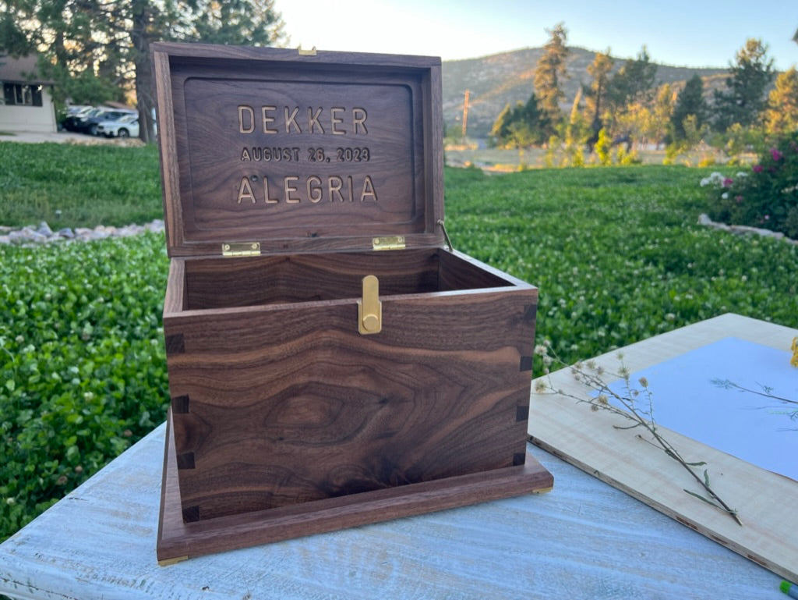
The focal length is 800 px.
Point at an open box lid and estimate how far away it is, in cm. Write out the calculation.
Position in the image: (297, 148)
Endpoints: (160, 139), (440, 161)
Size in pixels = √((440 − 160)² + (161 − 139)²) = 281 px
Actual size ≈ 29.3 cm
Depth = focal length × actual size ÷ size in pixels = 800 × 29.3 ÷ 281 = 83.4 cm
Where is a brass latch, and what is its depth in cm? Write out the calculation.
Position in the image: (369, 307)
Endpoints: (368, 335), (371, 275)
Size in pixels = √((371 − 368)² + (335 − 275)²) = 60 px
Actual size ≈ 4.5 cm
Depth = focal length × actual size ÷ size in pixels = 800 × 4.5 ÷ 60 = 60.0 cm
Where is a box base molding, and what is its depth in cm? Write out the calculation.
Position in the image: (329, 509)
Endpoints: (160, 529), (552, 481)
Size in pixels = √((552 − 160)² + (529 − 481)²) = 395 px
Actual size ≈ 31.4 cm
Depth = focal length × actual size ÷ size in pixels = 800 × 31.4 ÷ 395 = 63.6 cm
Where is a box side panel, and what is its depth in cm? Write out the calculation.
Position in the image: (346, 398)
Endpoints: (177, 427), (528, 369)
Size in pixels = √((528 − 177)² + (427 − 369)²) = 356 px
Actual size ≈ 27.7 cm
Depth = focal length × actual size ÷ size in pixels = 800 × 27.7 ÷ 356 = 62.2 cm
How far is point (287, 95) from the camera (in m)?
0.833
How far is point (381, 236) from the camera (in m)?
0.846
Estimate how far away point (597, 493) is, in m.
0.688
